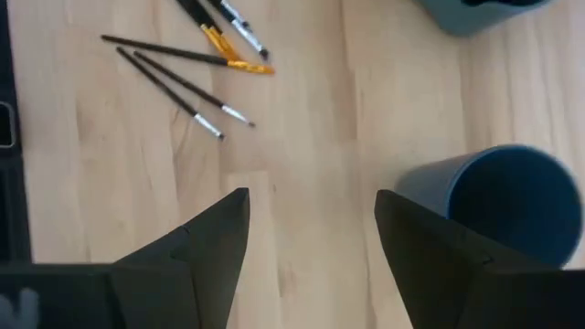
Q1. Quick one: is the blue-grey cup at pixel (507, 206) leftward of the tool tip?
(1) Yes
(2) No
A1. (2) No

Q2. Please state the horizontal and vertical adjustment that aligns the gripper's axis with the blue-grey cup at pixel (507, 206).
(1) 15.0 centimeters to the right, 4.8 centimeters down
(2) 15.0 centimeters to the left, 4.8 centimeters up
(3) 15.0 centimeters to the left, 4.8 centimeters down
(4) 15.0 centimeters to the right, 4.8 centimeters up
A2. (1) 15.0 centimeters to the right, 4.8 centimeters down

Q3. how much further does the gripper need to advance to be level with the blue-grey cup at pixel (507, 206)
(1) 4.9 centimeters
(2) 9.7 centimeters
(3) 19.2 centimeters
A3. (2) 9.7 centimeters

